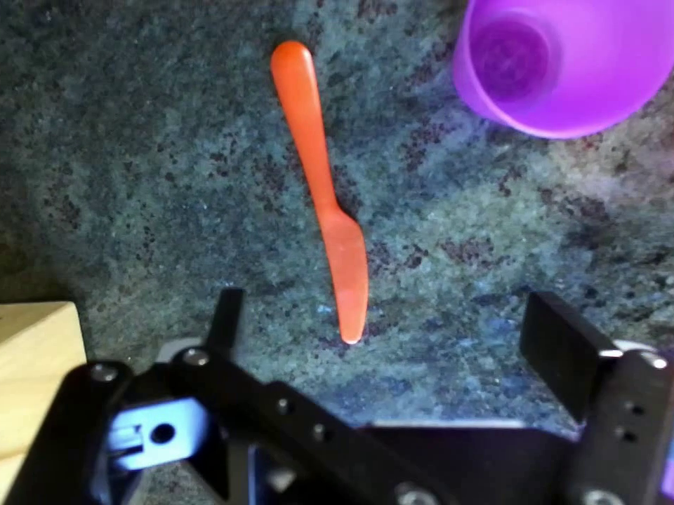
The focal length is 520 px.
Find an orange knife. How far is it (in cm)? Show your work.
Location: (344, 253)
Opposite edges: (287, 41), (363, 328)
Span in the image = √((363 − 287)² + (328 − 41)²) = 297 px
Actual span ≈ 16.7 cm
Distance = focal length × actual span / span in the image = 520 × 16.7 / 297 = 29.2 cm
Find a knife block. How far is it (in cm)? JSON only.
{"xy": [8, 351], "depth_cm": 25.8}
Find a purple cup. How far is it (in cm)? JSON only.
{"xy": [569, 62], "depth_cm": 25.6}
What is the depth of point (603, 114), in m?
0.199
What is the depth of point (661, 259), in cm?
28.1
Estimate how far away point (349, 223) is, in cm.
29.4
